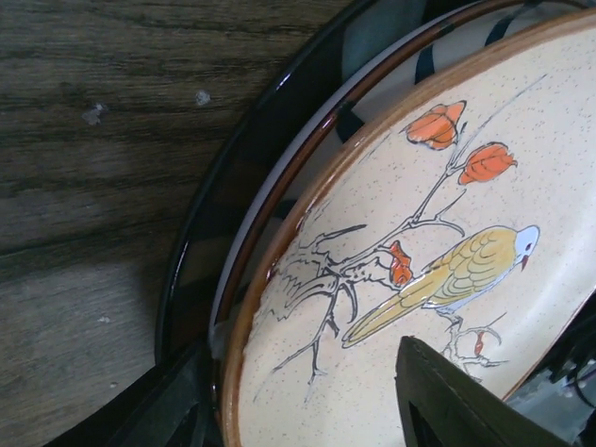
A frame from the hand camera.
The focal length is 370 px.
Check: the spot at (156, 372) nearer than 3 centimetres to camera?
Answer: No
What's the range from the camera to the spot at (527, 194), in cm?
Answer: 13.9 centimetres
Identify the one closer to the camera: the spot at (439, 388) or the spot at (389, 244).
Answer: The spot at (439, 388)
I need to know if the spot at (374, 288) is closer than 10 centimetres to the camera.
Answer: No
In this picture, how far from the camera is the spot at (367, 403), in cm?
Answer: 14.8 centimetres
